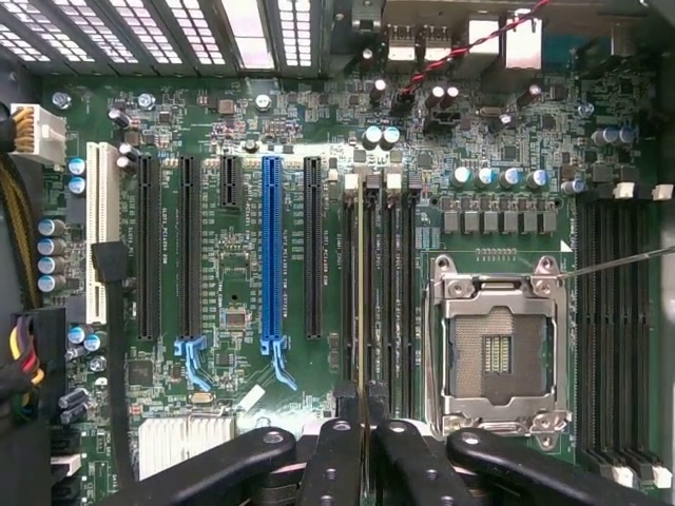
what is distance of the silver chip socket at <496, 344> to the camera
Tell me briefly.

Approximately 0.215 meters.

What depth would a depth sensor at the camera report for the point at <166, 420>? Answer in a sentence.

I'd say 0.206 meters.

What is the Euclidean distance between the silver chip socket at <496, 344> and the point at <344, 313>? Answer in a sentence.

It comes to 0.081 meters.

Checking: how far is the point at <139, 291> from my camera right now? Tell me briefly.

0.201 meters, roughly.

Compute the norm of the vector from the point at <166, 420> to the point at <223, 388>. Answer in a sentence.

I'd say 0.031 meters.

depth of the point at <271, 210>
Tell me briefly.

About 0.205 meters from the camera.

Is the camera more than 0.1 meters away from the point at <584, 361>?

yes

